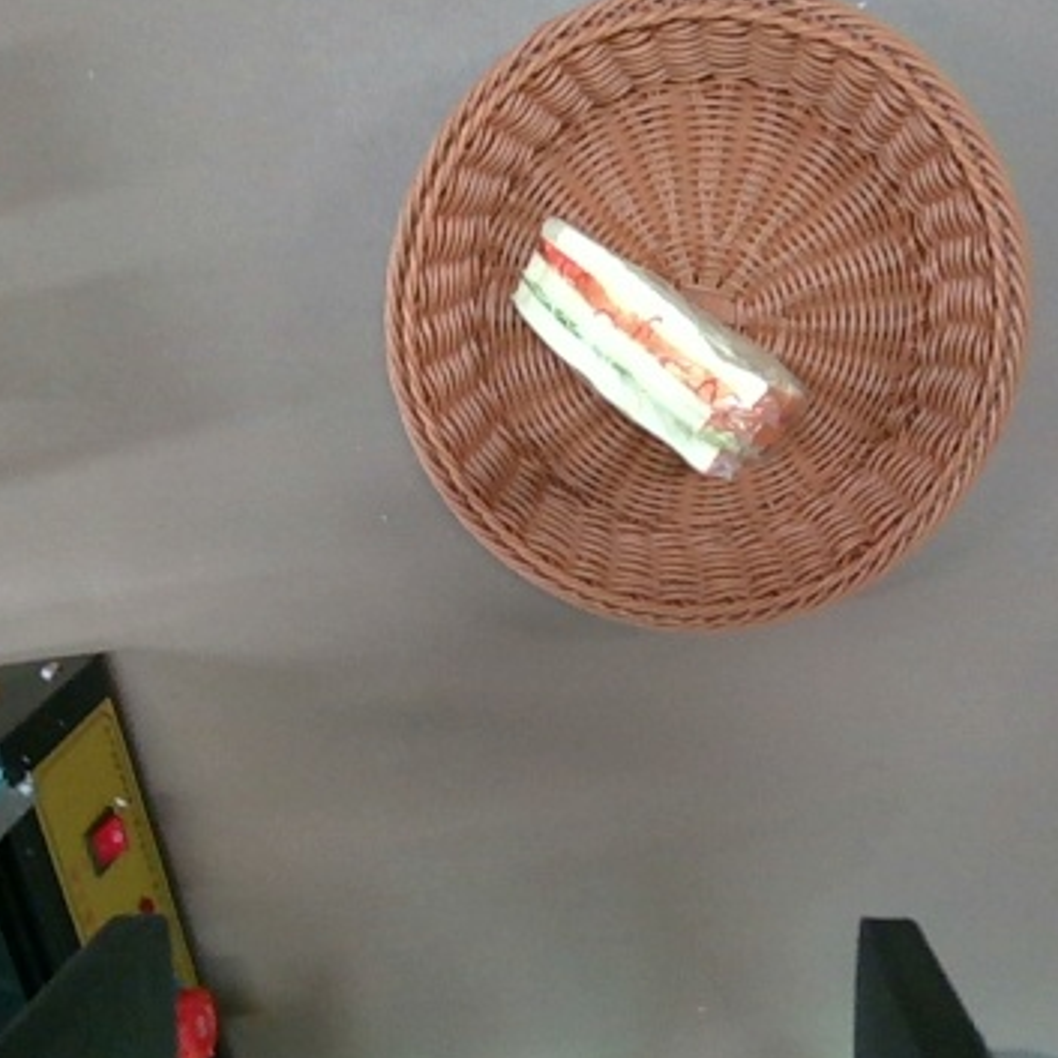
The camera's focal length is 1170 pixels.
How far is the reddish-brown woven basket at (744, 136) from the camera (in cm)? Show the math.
Real span ≈ 29.1 cm
Edge pixels: (561, 596), (853, 11)
Apparent span = √((853 - 561)² + (596 - 11)²) = 654 px
Distance = focal length × real span / apparent span = 1170 × 29.1 / 654 = 52.1 cm
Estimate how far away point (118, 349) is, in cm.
59.3
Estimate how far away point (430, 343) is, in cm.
54.4
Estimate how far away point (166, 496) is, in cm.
61.7
